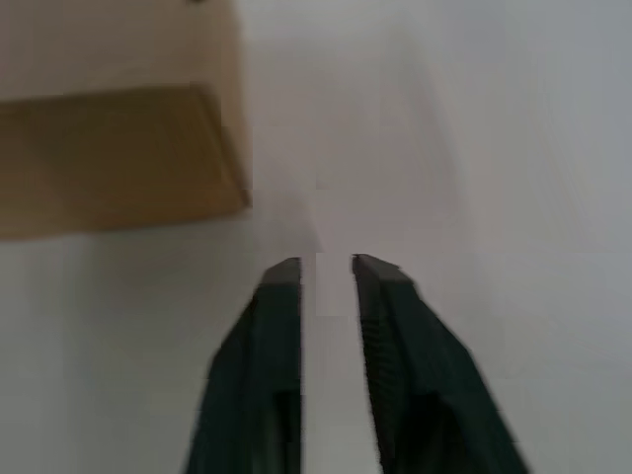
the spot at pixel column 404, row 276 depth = 3.1 in
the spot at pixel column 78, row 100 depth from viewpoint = 3.0 in
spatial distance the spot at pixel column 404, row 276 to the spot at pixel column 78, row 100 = 2.9 in
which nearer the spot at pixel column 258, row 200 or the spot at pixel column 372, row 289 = the spot at pixel column 372, row 289
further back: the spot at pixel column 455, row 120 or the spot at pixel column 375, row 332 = the spot at pixel column 455, row 120
